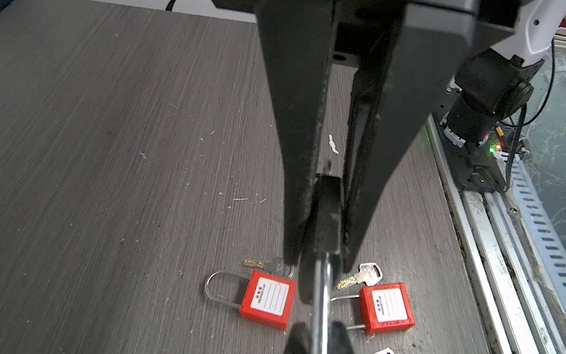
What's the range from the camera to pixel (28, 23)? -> roughly 565mm
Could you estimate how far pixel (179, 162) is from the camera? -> roughly 418mm
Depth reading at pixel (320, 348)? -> roughly 79mm
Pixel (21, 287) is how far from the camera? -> roughly 327mm
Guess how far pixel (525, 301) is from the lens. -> roughly 332mm
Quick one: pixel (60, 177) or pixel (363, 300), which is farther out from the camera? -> pixel (60, 177)
